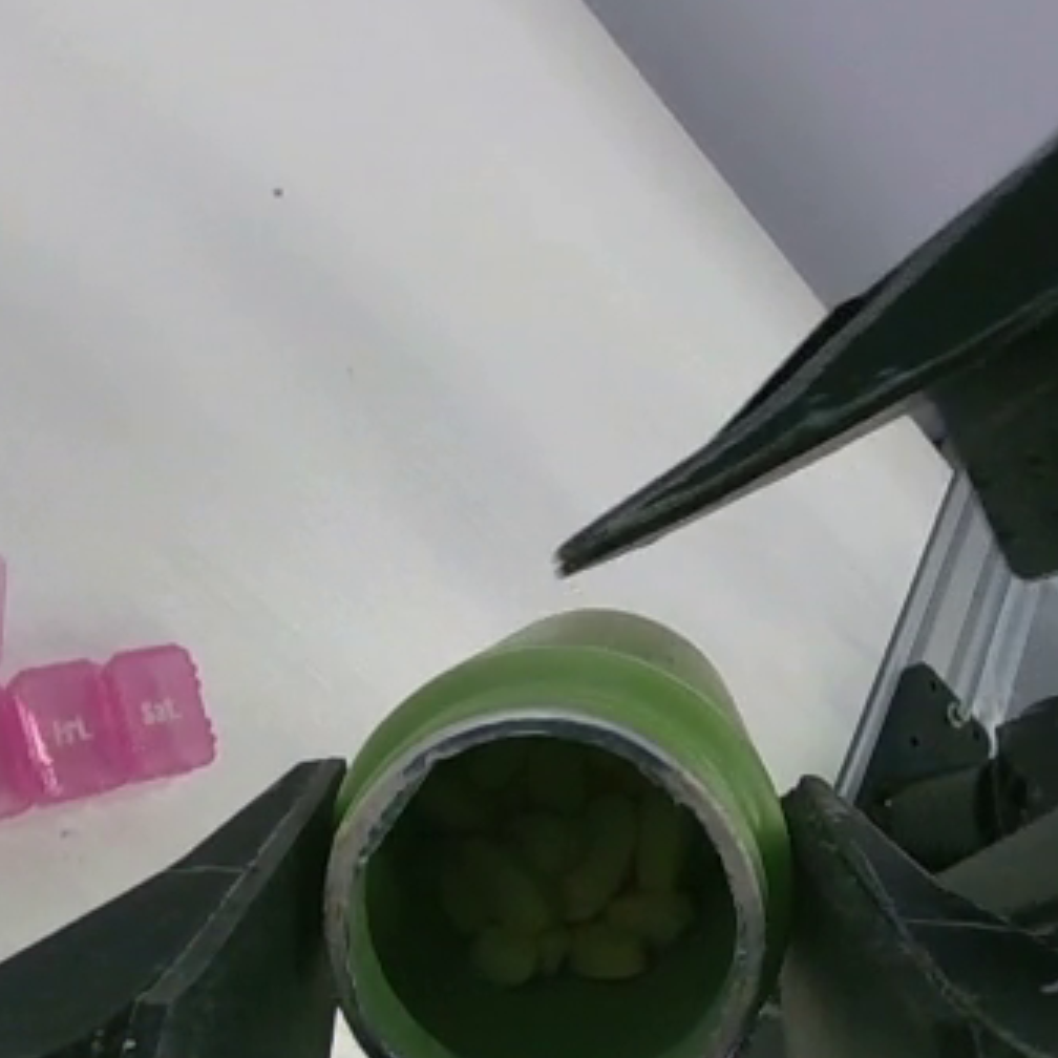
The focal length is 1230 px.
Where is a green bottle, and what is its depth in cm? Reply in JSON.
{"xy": [555, 898], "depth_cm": 13.4}
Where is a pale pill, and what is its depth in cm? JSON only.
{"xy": [606, 952], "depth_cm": 13.3}
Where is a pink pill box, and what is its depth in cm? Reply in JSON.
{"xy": [73, 732], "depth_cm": 35.8}
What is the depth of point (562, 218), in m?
0.586
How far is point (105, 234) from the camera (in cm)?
43.3
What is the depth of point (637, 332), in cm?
59.9
